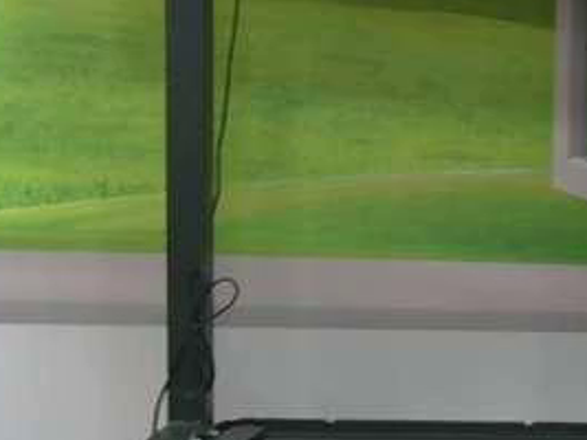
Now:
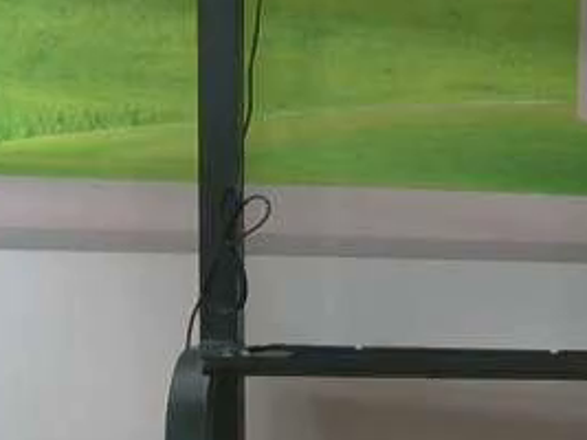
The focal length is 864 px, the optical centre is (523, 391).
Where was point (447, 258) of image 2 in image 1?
[420, 327]
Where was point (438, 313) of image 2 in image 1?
[412, 383]
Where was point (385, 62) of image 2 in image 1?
[357, 132]
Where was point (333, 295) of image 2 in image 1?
[304, 366]
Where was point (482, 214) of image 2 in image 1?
[456, 283]
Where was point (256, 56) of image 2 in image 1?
[226, 126]
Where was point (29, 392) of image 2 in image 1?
out of view
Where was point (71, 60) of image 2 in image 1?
[38, 132]
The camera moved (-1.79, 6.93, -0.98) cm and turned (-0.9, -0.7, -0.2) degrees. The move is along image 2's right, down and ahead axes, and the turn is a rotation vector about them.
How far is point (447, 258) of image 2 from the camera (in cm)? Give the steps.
Same point in image 1: (420, 327)
Lens distortion: small
Corrected for the turn = (420, 327) rotated by (0.9, 0.7, 0.2) degrees = (431, 313)
Shift in y = 313 - 258 = 55 px
Pixels from centre = 313 - 391 = -78 px
Depth = (focal length · move down - pixels from centre · move ahead) / shift = (864 · 6.93 - (-78) · (-0.98)) / 55 = (5987.52 - 76.44) / 55 = 5911.08 / 55 = 107.5 cm
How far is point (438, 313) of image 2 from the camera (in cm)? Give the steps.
Same point in image 1: (412, 383)
Lens distortion: small
Corrected for the turn = (412, 383) rotated by (0.9, 0.7, 0.2) degrees = (423, 369)
Shift in y = 369 - 313 = 56 px
Pixels from centre = 369 - 391 = -22 px
Depth = (focal length · move down - pixels from centre · move ahead) / shift = (864 · 6.93 - (-22) · (-0.98)) / 56 = (5987.52 - 21.56) / 56 = 5965.96 / 56 = 106.5 cm
